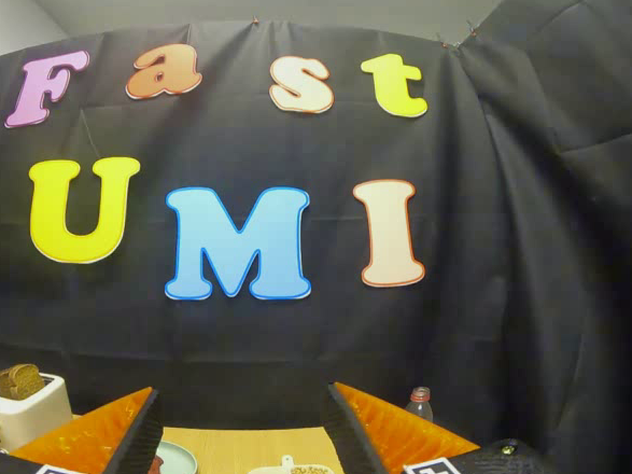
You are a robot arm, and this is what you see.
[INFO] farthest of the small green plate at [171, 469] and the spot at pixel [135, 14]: The spot at pixel [135, 14]
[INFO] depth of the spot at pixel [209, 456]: 53.0 cm
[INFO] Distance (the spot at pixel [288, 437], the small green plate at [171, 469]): 27.3 cm
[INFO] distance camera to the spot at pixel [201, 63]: 90.3 cm
